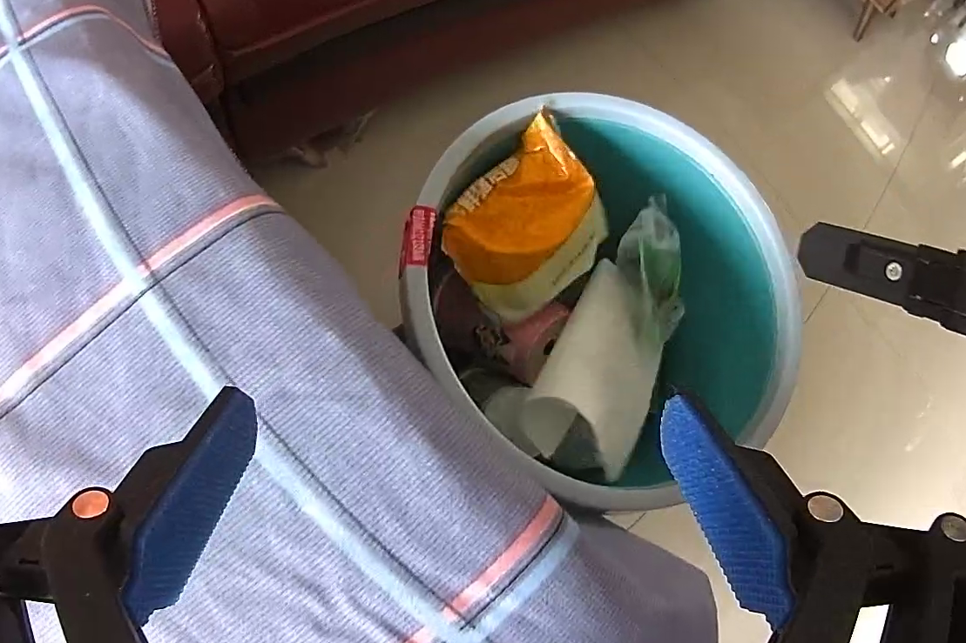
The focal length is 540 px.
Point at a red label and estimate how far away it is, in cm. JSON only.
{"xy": [419, 226], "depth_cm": 25.0}
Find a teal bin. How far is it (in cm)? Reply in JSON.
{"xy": [733, 348], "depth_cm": 31.5}
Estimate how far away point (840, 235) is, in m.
0.139
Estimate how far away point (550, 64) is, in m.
0.902
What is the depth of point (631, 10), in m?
1.020
